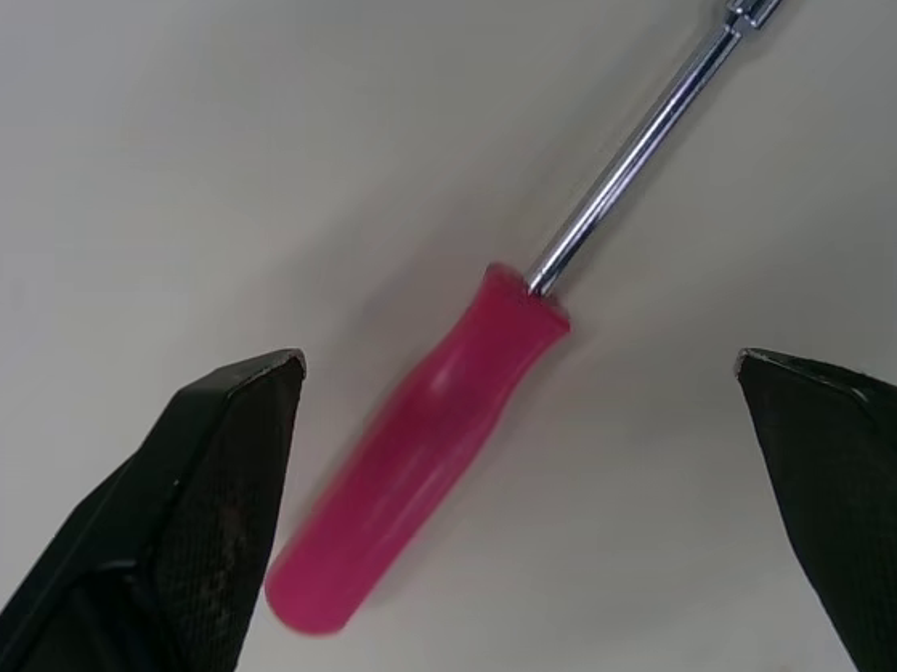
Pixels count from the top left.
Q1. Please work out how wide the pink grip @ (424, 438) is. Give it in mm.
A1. 20 millimetres

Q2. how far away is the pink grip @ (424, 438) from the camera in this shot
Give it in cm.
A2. 12.1 centimetres

